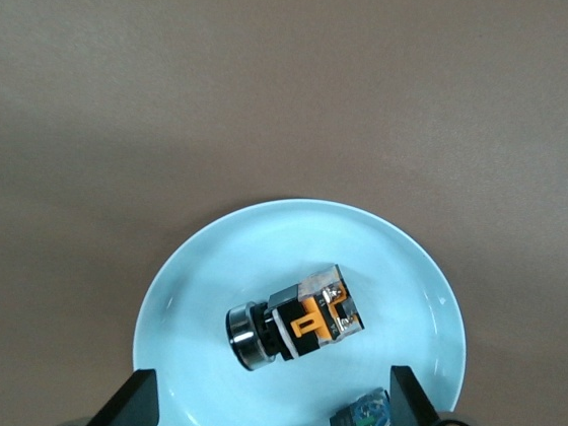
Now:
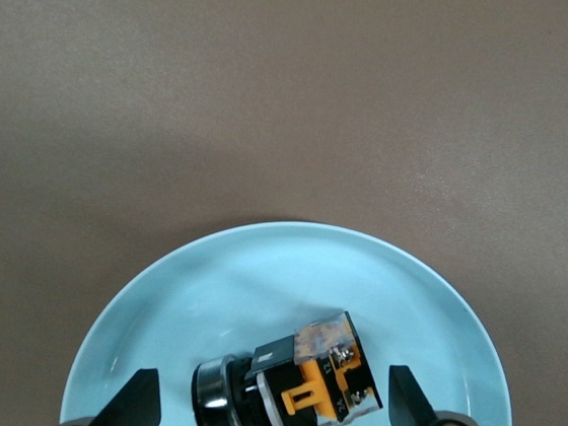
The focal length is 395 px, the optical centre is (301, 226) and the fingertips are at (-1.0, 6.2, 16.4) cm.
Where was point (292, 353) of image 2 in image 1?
[296, 294]
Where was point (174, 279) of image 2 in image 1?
[203, 251]
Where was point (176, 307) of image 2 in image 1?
[207, 272]
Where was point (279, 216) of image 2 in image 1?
[278, 196]
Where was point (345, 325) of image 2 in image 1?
[334, 273]
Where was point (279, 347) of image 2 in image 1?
[287, 292]
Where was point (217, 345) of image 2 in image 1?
[241, 296]
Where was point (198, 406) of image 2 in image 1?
[232, 338]
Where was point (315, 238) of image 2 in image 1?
[308, 211]
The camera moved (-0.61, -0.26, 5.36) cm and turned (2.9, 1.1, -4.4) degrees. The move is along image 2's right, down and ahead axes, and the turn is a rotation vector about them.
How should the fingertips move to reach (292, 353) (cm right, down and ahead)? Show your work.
Match in image 1: (296, 294)
Lens distortion: small
Without the rotation = (296, 294) rotated by (-2.9, -1.1, 4.4) degrees = (282, 314)
Disparity in y = 314 − 353 = -39 px
Pixels from centre = 314 − 226 = 88 px
Depth = (focal length × move down − pixels from centre × move ahead) ÷ disparity = (395 × (-0.26) − 88 × 5.36) ÷ (-39) = (-102.7 − 471.68) ÷ (-39) = -574.38 ÷ (-39) = 14.7 cm
Right of the camera = (x − centre x) × depth ÷ focal length = (292 − 301) × 14.7 ÷ 395 = -0.3 cm
Down from the camera = (y − centre y) × depth ÷ focal length = (353 − 226) × 14.7 ÷ 395 = 4.7 cm
Offset = (right, down, depth) − fingertips = (-0.3, 4.7, 14.7) − (-1.0, 6.2, 16.4) = (0.7, -1.5, -1.7) cm
Between the fingers? maybe
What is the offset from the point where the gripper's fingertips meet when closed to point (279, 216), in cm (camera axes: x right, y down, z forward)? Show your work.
Match in image 1: (278, 196)
Lens distortion: small
Without the rotation = (278, 196) rotated by (-2.9, -1.1, 4.4) degrees = (272, 214)
Disparity in x = 272 − 279 = -7 px, too small to triangulate
Estimated depth ≈ 17.1 cm
Right of the camera = (x − centre x) × depth ÷ focal length = (279 − 301) × 17.1 ÷ 395 = -1.0 cm
Down from the camera = (y − centre y) × depth ÷ focal length = (216 − 226) × 17.1 ÷ 395 = -0.4 cm
Offset = (right, down, depth) − fingertips = (-1.0, -0.4, 17.1) − (-1.0, 6.2, 16.4) = (0.0, -6.6, 0.7) cm
Between the fingers? no
